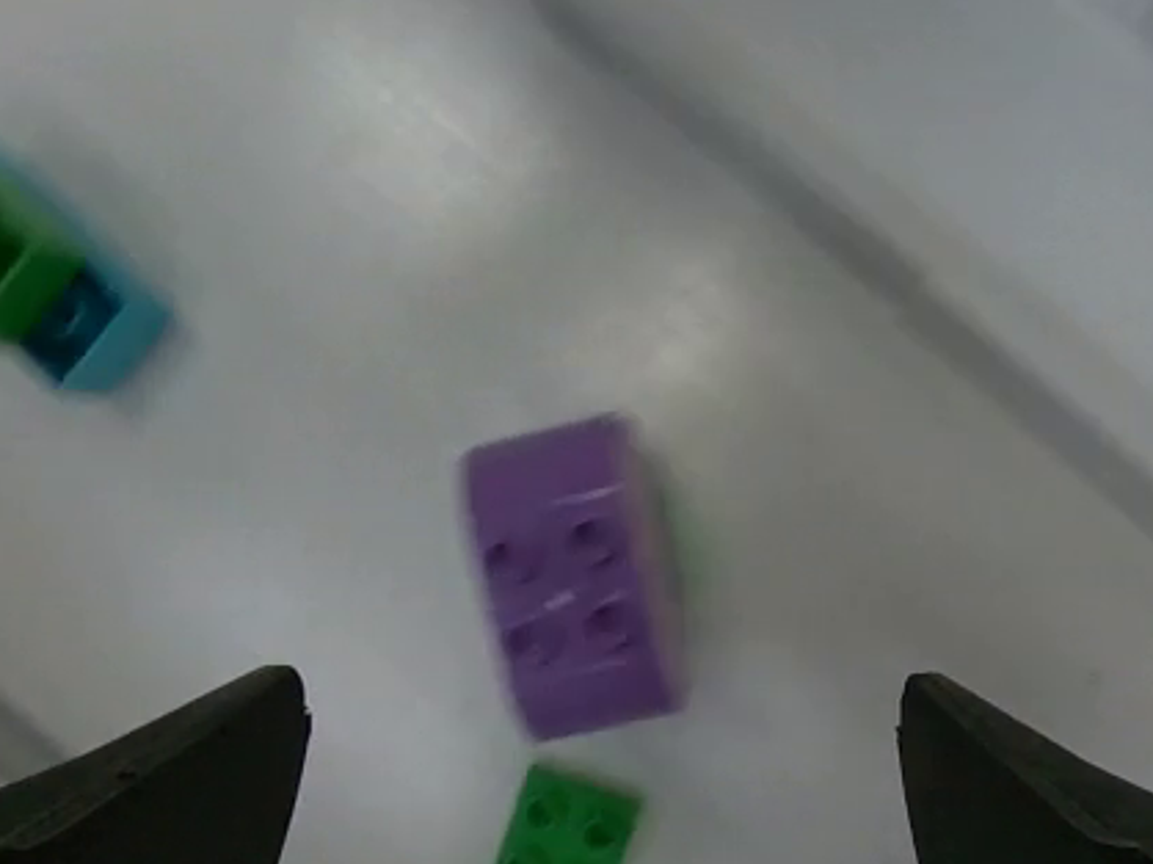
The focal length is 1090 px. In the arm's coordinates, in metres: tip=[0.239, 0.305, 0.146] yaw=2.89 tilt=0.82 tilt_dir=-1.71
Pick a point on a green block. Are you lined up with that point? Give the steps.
Green block: pixel (569, 835)
Spot straight below the gripper: (648, 642)
Offset right in the picture ~ -0.029 m
Offset up in the picture ~ -0.059 m
Picture right, in the arm's axes = (cos(yaw), sin(yaw)) = (cos(2.89), sin(2.89)) = (-0.969, 0.249)
Picture up, in the arm's axes = (-sin(yaw), cos(yaw)) = (-0.249, -0.969)
Move = offset right * picture right + offset up * picture up = -0.029 * (-0.969, 0.249) + (-0.059) * (-0.249, -0.969) = (0.043, 0.050) m
New position = tip + move = (0.239, 0.305) + (0.043, 0.050) = (0.282, 0.355) m
Length of the move = sqrt(0.043**2 + 0.050**2) = 0.066 m
Lined up (within 0.02 m)? 0.066 >= 0.02, so no
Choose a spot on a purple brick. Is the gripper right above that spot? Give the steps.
Purple brick: pixel (564, 517)
Spot straight below the gripper: (648, 642)
Offset right in the picture ~ -0.015 m
Offset up in the picture ~ 0.024 m
Picture right, in the arm's axes = (cos(yaw), sin(yaw)) = (cos(2.89), sin(2.89)) = (-0.969, 0.249)
Picture up, in the arm's axes = (-sin(yaw), cos(yaw)) = (-0.249, -0.969)
Move = offset right * picture right + offset up * picture up = -0.015 * (-0.969, 0.249) + 0.024 * (-0.249, -0.969) = (0.009, -0.027) m
New position = tip + move = (0.239, 0.305) + (0.009, -0.027) = (0.248, 0.278) m
Length of the move = sqrt(0.009**2 + (-0.027)**2) = 0.028 m
Lined up (within 0.02 m)? 0.028 >= 0.02, so no
